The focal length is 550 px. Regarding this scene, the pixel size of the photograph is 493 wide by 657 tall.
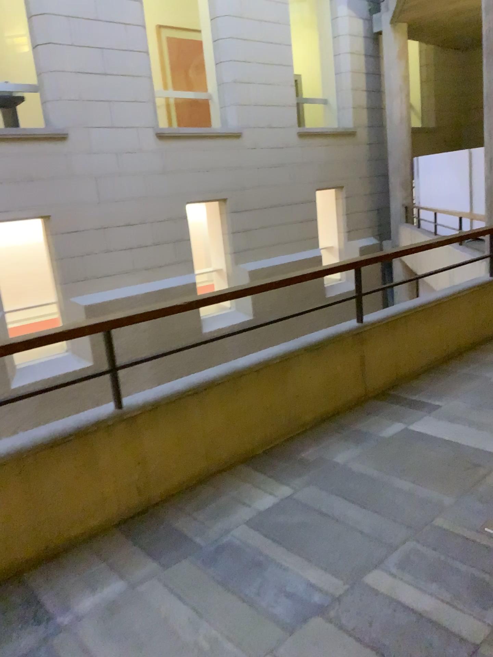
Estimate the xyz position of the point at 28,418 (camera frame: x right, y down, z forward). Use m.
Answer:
(-0.95, 0.43, 2.40)

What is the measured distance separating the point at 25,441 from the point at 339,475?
1.48 metres

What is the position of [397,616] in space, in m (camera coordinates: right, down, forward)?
(0.50, 0.97, 1.79)

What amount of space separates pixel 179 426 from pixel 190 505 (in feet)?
1.27

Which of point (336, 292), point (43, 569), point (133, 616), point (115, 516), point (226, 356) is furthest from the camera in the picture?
point (336, 292)

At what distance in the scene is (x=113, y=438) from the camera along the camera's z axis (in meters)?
2.51

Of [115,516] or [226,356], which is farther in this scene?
[226,356]

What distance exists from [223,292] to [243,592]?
1488mm

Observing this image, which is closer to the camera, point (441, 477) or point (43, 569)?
point (43, 569)

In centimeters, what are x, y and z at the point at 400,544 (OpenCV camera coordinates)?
(61, 88, 216)

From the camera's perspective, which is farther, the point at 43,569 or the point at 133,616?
the point at 43,569

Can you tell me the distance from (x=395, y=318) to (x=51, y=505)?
2633 mm

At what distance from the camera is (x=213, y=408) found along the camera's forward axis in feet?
9.49

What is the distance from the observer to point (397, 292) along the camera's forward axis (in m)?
4.51

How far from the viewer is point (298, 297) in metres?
3.47

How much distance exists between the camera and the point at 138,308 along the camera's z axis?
8.72 ft

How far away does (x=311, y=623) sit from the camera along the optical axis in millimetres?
1797

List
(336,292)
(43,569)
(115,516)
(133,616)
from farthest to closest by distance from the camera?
(336,292)
(115,516)
(43,569)
(133,616)

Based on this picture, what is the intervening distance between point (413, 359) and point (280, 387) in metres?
1.38

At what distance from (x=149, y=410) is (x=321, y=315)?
1.55m

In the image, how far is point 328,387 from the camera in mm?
3508

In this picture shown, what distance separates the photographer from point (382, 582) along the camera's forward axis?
195 centimetres

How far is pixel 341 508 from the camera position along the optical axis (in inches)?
96.3
